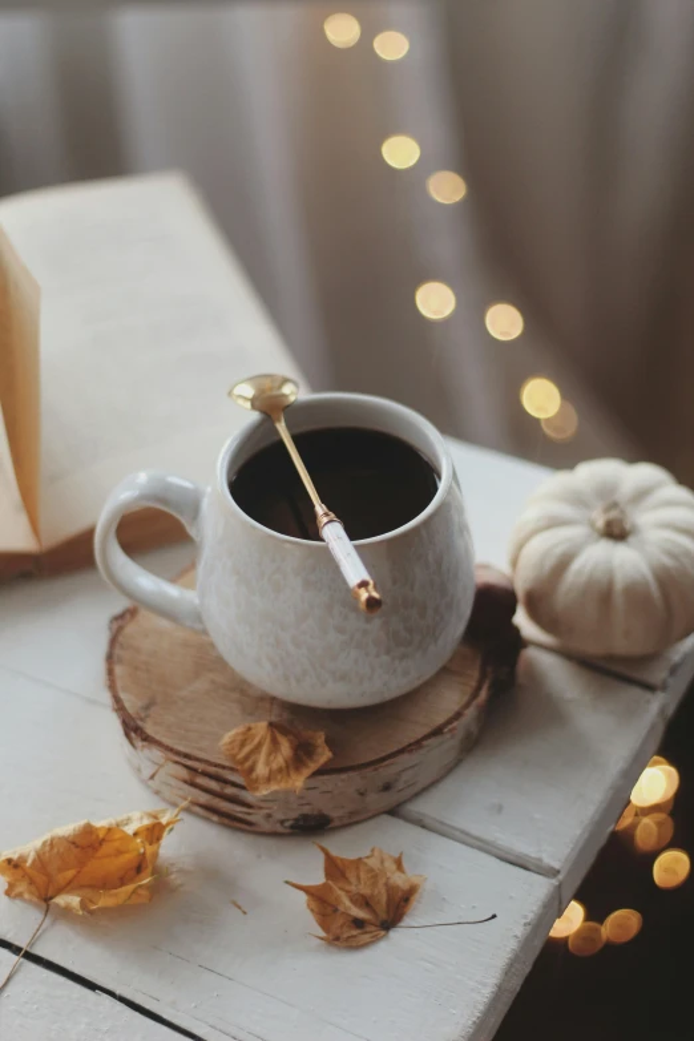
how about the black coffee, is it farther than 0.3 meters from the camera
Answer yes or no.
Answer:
yes
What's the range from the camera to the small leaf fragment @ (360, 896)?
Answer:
0.571 meters
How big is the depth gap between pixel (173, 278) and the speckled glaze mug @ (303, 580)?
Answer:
0.259 meters
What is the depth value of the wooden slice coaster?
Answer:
0.617 meters
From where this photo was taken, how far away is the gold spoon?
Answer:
0.548 meters
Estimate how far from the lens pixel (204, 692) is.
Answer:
0.621 meters
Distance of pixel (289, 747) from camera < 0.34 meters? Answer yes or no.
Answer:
no
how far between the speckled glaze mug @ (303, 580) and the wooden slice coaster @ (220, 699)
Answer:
0.088 meters
